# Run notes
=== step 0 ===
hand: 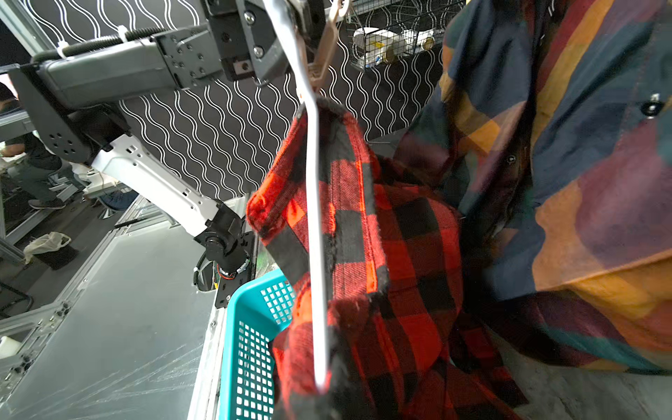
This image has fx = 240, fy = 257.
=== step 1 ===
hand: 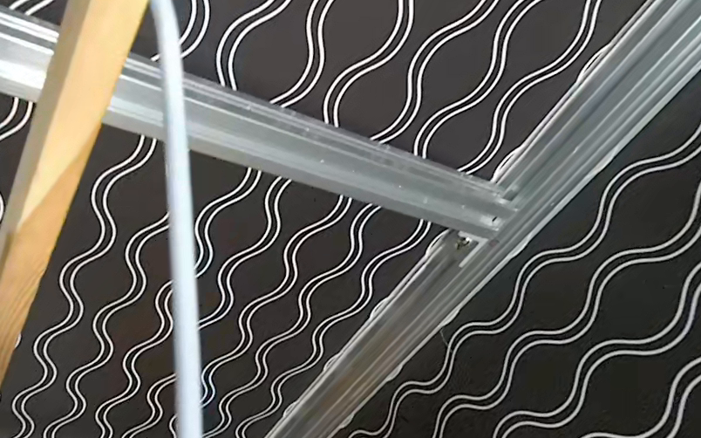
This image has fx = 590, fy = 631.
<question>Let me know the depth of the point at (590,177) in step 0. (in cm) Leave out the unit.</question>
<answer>15.2</answer>
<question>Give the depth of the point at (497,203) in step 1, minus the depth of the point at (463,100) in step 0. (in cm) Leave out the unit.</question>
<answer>22.5</answer>
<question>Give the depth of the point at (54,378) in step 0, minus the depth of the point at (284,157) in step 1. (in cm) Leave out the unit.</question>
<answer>8.6</answer>
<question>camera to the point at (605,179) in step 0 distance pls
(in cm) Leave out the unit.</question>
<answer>14.0</answer>
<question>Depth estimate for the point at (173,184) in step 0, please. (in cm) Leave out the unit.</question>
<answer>42.2</answer>
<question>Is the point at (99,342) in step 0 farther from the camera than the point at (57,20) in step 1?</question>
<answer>yep</answer>
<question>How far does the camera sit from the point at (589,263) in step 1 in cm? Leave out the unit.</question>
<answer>48.1</answer>
